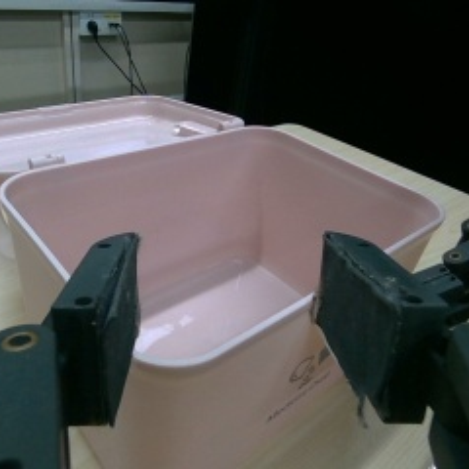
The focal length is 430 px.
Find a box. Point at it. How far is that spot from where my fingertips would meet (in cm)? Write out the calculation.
Where the fingertips would meet: pixel (233, 263), depth ≈ 11.4 cm
Box: pixel (229, 198), depth ≈ 35.4 cm
Ahead = object depth − fingertip depth = 35.4 − 11.4 = 24.0 cm
Right of the fingertips ≈ 1.7 cm
Down from the fingertips ≈ -3.8 cm
Distance = √(ahead² + right² + down²) = √(24.0² + 1.7² + (-3.8)²) = 24.4 cm
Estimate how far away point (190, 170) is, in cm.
31.5
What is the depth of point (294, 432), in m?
0.26
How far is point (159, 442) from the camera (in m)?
0.17
